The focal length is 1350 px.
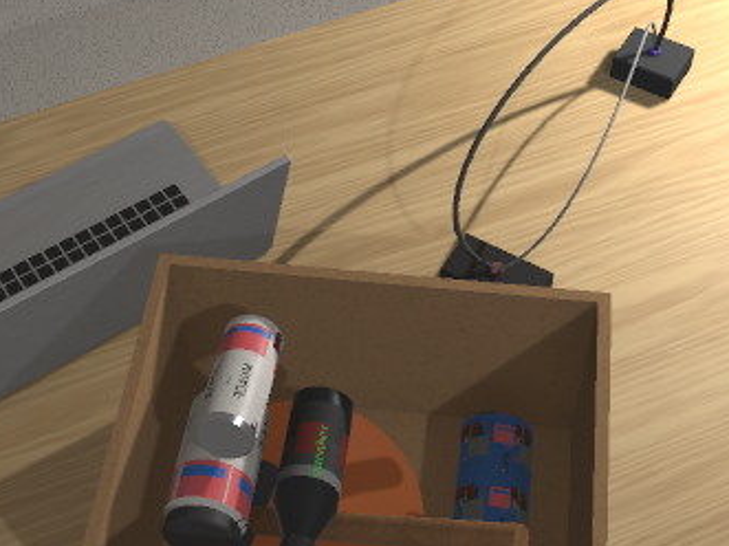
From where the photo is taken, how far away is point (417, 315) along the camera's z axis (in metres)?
1.22

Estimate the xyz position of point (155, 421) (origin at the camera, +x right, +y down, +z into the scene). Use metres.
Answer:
(-0.187, 0.133, 1.199)

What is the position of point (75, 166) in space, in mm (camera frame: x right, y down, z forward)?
(-334, -124, 1548)

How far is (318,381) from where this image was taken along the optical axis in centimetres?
133.1

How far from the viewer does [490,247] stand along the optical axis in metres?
1.42

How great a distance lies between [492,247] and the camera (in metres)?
1.42

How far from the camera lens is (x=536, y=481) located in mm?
1309

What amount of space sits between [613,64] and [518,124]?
137 millimetres

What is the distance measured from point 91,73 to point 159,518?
145.3 centimetres

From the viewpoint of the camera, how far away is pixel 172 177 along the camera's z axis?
1.53 meters

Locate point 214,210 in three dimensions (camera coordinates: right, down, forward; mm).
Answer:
(-142, -60, 1275)

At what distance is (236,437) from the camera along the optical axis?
110.0 centimetres

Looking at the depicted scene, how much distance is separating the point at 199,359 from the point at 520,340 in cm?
32.0

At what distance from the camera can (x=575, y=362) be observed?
1.25m

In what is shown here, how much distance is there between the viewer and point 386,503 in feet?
4.14
